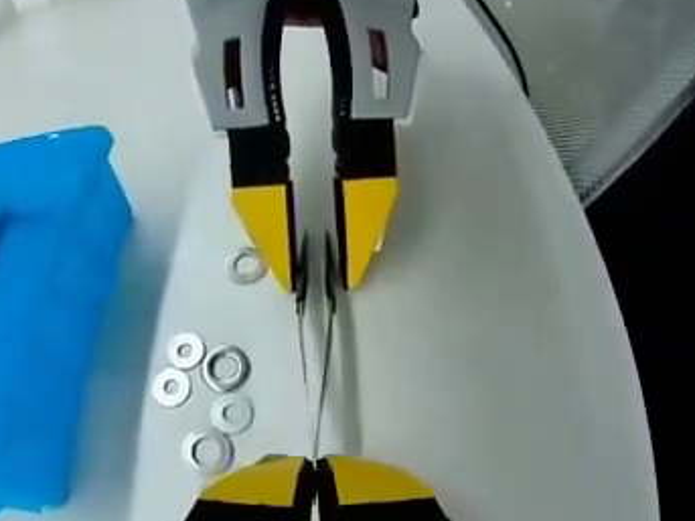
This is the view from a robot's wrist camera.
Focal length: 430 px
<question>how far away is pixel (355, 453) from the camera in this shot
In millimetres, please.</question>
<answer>~143 mm</answer>
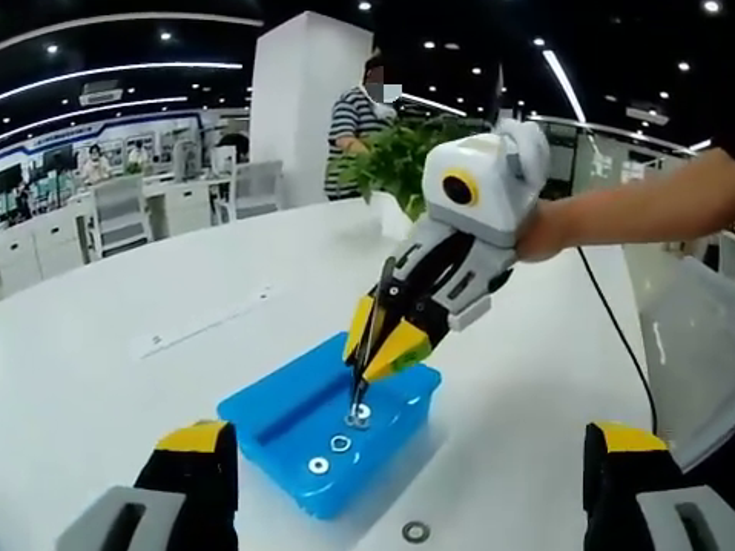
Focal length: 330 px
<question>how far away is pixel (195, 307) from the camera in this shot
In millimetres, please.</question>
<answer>~492 mm</answer>
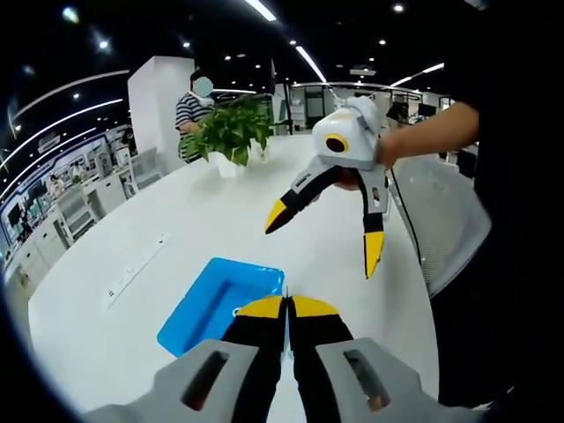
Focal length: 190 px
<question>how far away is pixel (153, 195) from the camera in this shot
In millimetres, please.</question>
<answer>~720 mm</answer>
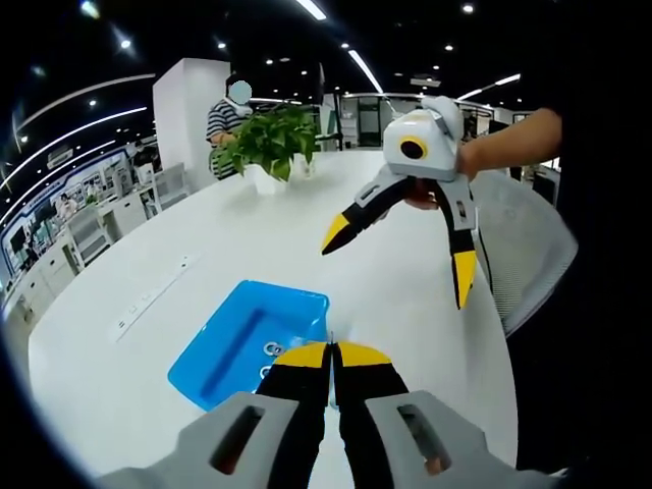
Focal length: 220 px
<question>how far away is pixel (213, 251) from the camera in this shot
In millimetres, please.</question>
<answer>~438 mm</answer>
